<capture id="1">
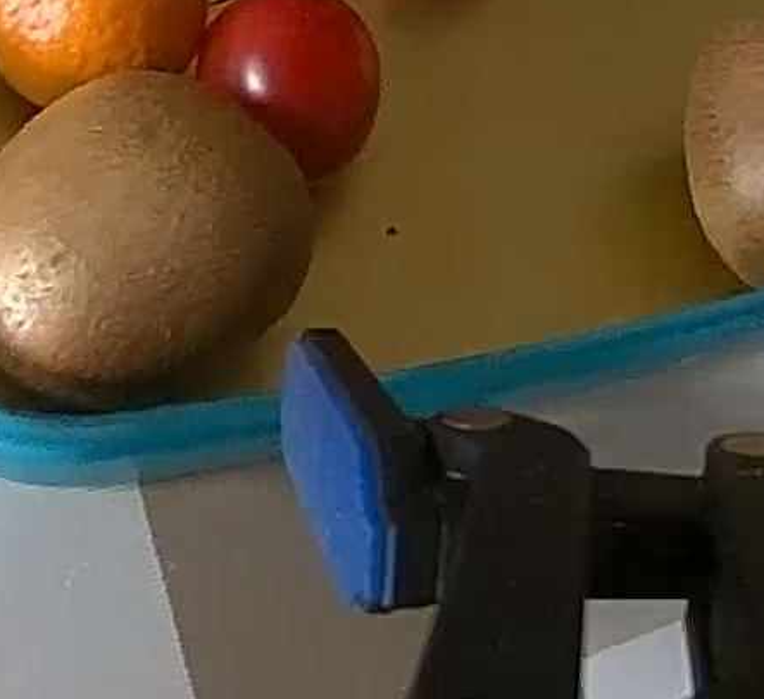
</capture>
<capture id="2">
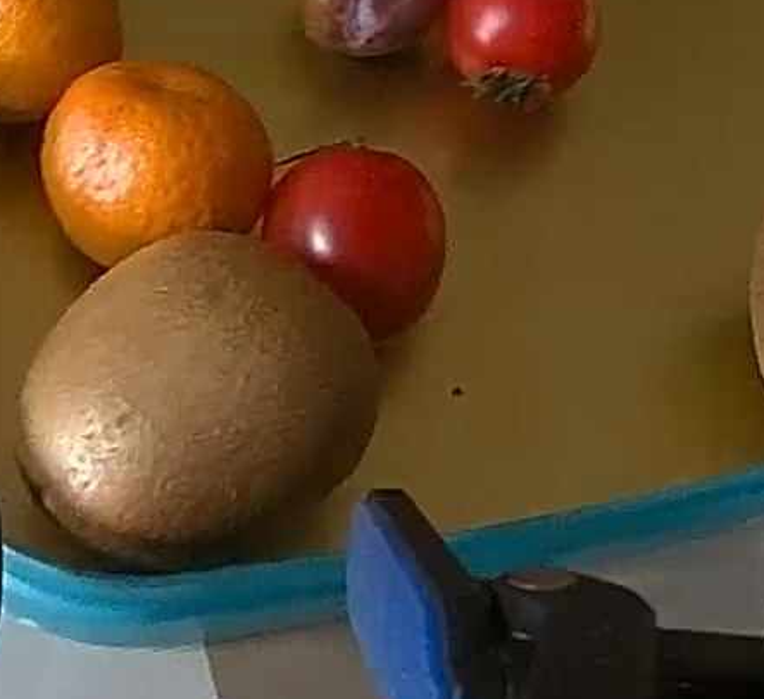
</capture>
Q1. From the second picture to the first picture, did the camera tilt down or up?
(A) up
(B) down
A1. B

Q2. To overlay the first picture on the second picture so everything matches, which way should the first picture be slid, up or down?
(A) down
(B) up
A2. A

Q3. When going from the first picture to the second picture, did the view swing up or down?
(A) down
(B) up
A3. B

